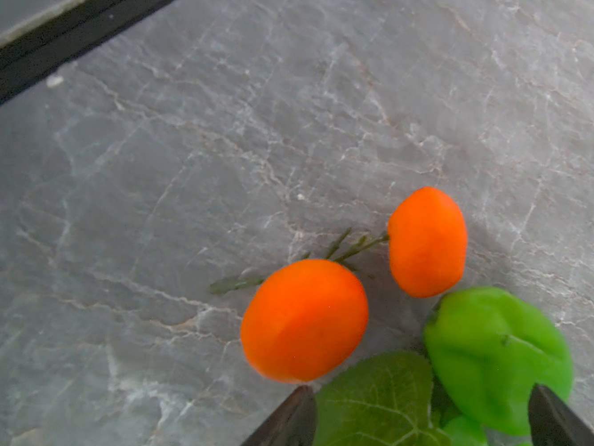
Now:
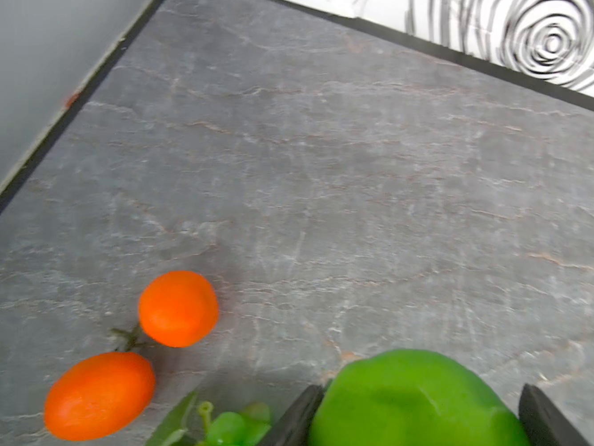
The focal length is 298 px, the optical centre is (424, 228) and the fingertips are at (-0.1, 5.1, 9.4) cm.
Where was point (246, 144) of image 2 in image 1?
[493, 64]
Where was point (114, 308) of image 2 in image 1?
[308, 193]
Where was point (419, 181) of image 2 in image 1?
out of view
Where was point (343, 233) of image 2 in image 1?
[571, 227]
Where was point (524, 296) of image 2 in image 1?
out of view
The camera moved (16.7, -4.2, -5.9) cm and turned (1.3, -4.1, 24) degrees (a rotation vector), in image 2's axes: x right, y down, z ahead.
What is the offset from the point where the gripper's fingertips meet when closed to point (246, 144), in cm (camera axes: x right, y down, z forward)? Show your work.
Match in image 1: (493, 64)
Lens distortion: small
With the camera's turn undone = (493, 64) rotated by (-1.3, 4.1, -24) degrees = (442, 53)
Parallax in x = 442 - 246 = 196 px
Pixels from centre = 442 - 424 = 18 px
Depth = (focal length * move right - pixels from centre * move ahead) / parallax = (298 * 16.7 - 18 * (-5.9)) / 196 = (4976.6 - (-106.2)) / 196 = 5082.8 / 196 = 25.9 cm
Right of the camera ~ -15.4 cm
Down from the camera ~ -6.9 cm
From the fingertips = (right, down, depth) - fingertips = (-15.4, -6.9, 25.9) - (-0.1, 5.1, 9.4) = (-15.3, -12.0, 16.5) cm
Between the fingers? no
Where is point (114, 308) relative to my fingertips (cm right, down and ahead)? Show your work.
Match in image 1: (308, 193)
Lens distortion: small
With the camera's turn undone = (308, 193) rotated by (-1.3, 4.1, -24) degrees = (329, 245)
Parallax in x = 329 - 114 = 215 px
Pixels from centre = 329 - 424 = -95 px
Depth = (focal length * move right - pixels from centre * move ahead) / parallax = (298 * 16.7 - (-95) * (-5.9)) / 215 = (4976.6 - 560.5) / 215 = 4416.1 / 215 = 20.5 cm
Right of the camera ~ -21.4 cm
Down from the camera ~ 5.1 cm
From the fingertips = (right, down, depth) - fingertips = (-21.4, 5.1, 20.5) - (-0.1, 5.1, 9.4) = (-21.3, 0.0, 11.1) cm
Between the fingers? no
